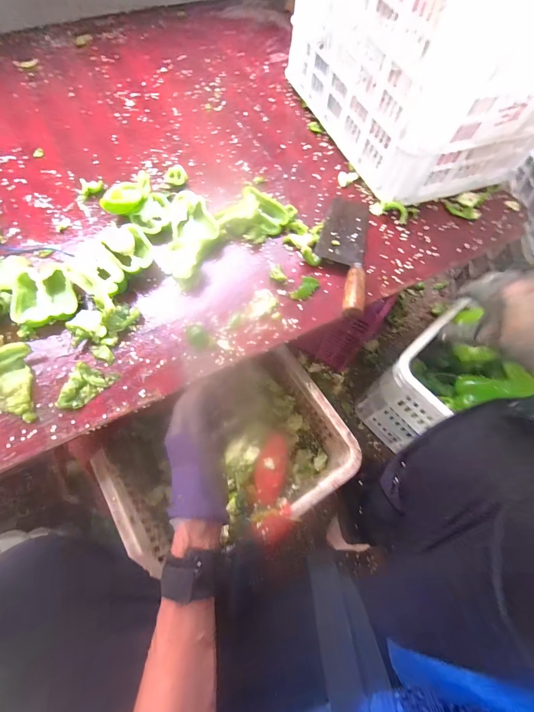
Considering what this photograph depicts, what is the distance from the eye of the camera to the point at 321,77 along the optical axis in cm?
57.7

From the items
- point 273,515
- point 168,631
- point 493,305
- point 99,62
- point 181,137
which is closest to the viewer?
point 168,631

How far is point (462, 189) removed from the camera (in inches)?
21.95

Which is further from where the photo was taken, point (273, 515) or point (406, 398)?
point (406, 398)

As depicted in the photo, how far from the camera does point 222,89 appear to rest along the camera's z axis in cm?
70.0

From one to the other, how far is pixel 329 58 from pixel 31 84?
0.676m

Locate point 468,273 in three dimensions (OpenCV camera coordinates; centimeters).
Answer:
(58.5, -23.9, 82.8)

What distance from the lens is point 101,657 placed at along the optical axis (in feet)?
1.032

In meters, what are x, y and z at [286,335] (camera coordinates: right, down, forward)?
(0.031, -0.031, 0.440)

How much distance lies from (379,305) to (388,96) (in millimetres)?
333

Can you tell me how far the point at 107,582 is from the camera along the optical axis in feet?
1.144

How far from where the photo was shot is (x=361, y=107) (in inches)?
20.25

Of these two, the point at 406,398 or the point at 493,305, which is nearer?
the point at 493,305

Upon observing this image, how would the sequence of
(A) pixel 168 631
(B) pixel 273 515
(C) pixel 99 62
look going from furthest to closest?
(C) pixel 99 62, (B) pixel 273 515, (A) pixel 168 631

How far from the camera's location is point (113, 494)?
1.307 ft

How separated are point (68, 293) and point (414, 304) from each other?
88.8cm

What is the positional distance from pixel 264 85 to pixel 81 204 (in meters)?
0.537

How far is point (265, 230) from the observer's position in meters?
0.505

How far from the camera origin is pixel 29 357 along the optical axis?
0.403 m

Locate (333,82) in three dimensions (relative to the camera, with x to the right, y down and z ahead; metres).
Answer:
(0.129, -0.531, 0.554)

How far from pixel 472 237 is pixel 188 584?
668 mm

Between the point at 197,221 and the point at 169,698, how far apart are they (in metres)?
0.563
